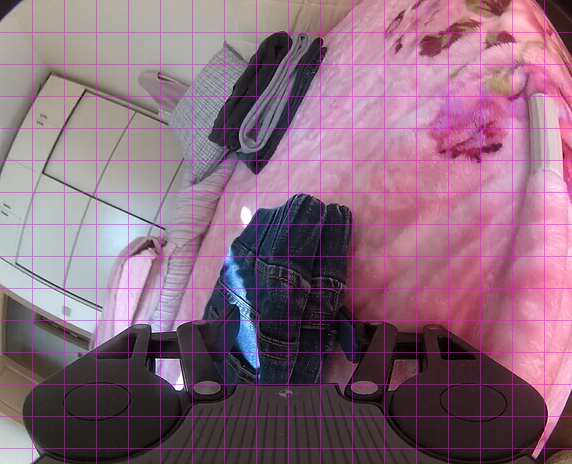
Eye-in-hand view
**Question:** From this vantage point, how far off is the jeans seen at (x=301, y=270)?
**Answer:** 12.9 centimeters

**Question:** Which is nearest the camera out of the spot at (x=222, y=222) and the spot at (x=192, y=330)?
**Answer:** the spot at (x=192, y=330)

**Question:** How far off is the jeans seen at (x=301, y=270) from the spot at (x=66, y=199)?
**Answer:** 262.3 centimeters

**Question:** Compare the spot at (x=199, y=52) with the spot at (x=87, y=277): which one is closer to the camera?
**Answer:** the spot at (x=199, y=52)

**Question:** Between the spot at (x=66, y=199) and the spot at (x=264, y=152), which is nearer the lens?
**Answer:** the spot at (x=264, y=152)

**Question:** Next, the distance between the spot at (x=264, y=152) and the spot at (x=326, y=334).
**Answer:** 49.4 centimeters

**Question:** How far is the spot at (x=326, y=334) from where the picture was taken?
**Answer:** 13.0 centimeters

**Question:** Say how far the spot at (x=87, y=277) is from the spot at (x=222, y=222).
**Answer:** 206.4 centimeters

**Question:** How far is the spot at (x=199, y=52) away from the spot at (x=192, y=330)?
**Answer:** 148.5 centimeters

